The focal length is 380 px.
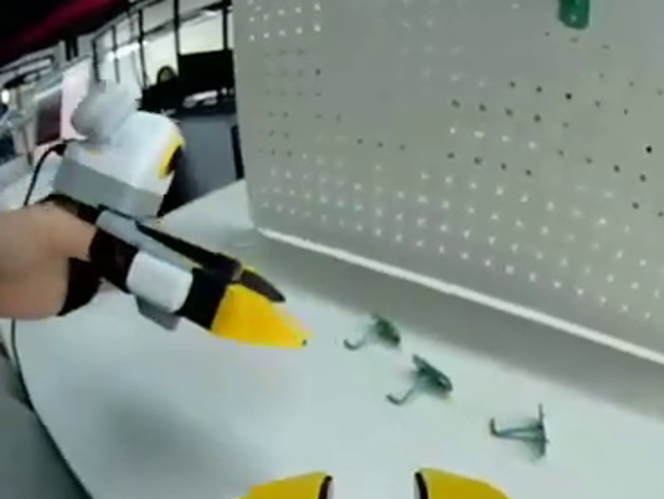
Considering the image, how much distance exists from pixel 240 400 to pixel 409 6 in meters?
0.382

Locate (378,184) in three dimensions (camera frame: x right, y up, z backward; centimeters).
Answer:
(5.0, 7.1, -40.9)

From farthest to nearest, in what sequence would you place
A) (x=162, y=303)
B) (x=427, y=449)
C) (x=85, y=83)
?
(x=85, y=83)
(x=427, y=449)
(x=162, y=303)

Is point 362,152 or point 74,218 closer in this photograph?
point 74,218

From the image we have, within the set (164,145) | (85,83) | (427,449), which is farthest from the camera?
(85,83)

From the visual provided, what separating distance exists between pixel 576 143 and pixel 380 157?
199 millimetres

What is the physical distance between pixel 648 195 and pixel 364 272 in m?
0.322

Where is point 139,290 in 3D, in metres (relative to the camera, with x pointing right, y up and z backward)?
(-0.096, -0.018, -0.172)

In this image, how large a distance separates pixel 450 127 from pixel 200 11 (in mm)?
5130

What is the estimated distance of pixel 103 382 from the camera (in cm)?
31.0

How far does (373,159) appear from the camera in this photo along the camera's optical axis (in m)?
0.399

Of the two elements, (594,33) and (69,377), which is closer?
(594,33)

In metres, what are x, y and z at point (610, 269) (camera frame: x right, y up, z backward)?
(0.258, -0.011, -0.287)

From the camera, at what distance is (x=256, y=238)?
0.554 meters

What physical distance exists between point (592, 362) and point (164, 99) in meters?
3.098

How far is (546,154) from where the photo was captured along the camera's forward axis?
28.9 centimetres

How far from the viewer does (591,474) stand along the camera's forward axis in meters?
0.193

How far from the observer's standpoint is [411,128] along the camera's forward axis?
0.359m

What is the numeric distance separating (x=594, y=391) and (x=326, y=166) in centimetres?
36.9

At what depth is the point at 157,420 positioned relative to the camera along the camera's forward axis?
0.273 m

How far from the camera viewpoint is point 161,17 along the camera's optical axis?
4.308 meters

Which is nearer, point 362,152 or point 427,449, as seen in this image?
point 427,449

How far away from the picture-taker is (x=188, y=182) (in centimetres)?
256.3
